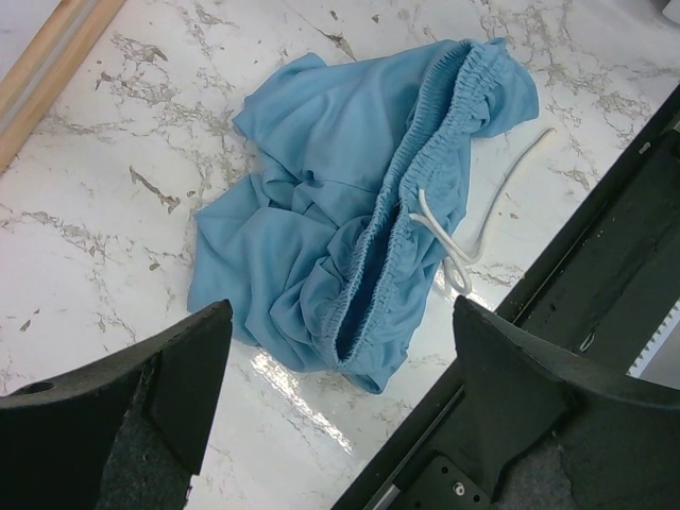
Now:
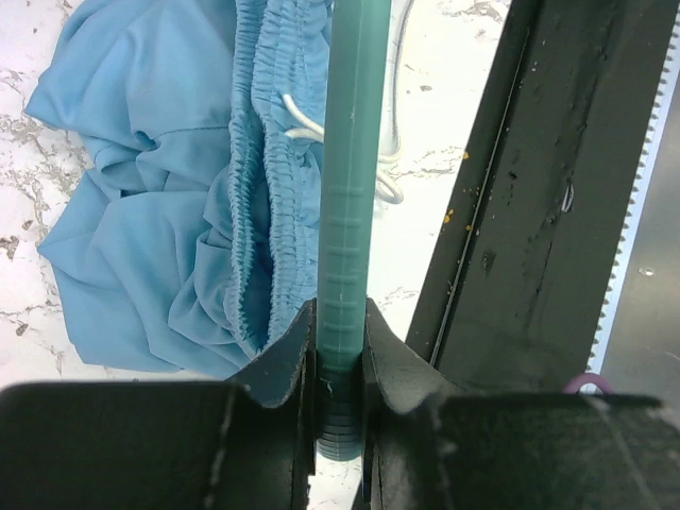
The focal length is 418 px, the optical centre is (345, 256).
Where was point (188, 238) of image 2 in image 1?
[309, 257]
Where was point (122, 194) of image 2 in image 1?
[270, 203]
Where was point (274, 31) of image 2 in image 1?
[434, 146]
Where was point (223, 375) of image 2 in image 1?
[288, 364]
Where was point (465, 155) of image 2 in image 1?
[523, 277]
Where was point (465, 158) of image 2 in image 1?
[522, 279]
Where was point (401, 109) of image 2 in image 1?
[489, 224]
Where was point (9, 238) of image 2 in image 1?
[174, 198]
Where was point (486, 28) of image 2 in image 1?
[575, 190]
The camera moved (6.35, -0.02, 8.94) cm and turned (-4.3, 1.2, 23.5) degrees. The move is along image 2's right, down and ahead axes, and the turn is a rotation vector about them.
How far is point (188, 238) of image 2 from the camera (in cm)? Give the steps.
Match in image 1: (309, 257)
Lens distortion: small
Without the rotation = (309, 257) rotated by (4.3, -1.2, -23.5) degrees = (297, 243)
Disparity in x = 297 - 188 = 109 px
Pixels from centre = 297 - 345 = -48 px
Depth = (focal length · move right - pixels from centre · move ahead) / disparity = (418 · 6.35 - (-48) · 8.94) / 109 = (2654.3 - (-429.12)) / 109 = 3083.42 / 109 = 28.3 cm
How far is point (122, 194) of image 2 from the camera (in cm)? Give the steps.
Match in image 1: (270, 203)
Lens distortion: small
Without the rotation = (270, 203) rotated by (4.3, -1.2, -23.5) degrees = (239, 208)
Disparity in x = 239 - 122 = 117 px
Pixels from centre = 239 - 345 = -106 px
Depth = (focal length · move right - pixels from centre · move ahead) / disparity = (418 · 6.35 - (-106) · 8.94) / 117 = (2654.3 - (-947.64)) / 117 = 3601.94 / 117 = 30.8 cm
